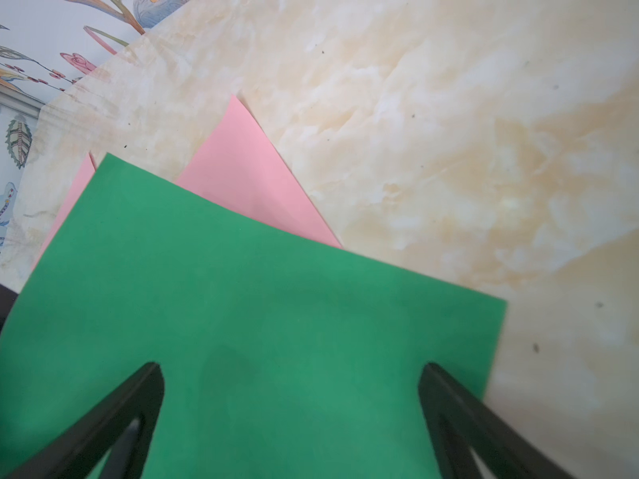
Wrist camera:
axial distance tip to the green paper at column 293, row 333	3.0 cm
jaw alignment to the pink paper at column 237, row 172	3.7 cm left and 4.1 cm up
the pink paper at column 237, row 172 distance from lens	17.5 cm
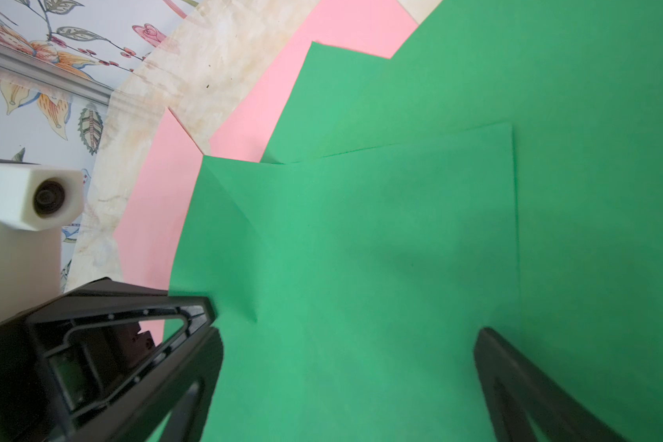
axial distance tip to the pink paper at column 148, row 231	18.8 cm
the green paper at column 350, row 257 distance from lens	13.1 cm
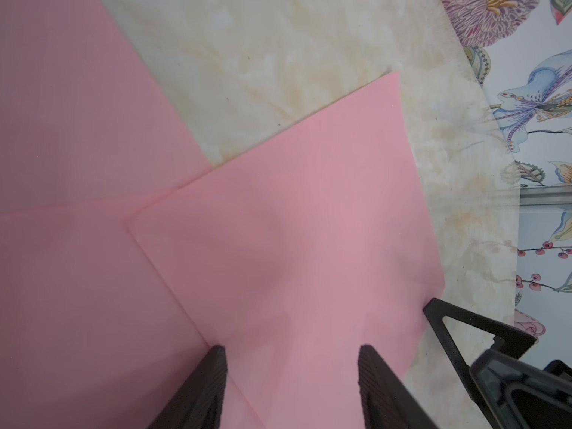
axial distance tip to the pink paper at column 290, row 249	3.7 cm
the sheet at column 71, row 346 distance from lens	6.9 cm
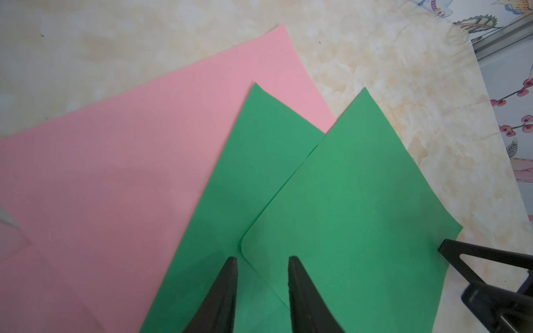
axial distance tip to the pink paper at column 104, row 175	1.6 cm
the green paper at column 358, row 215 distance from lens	15.4 cm
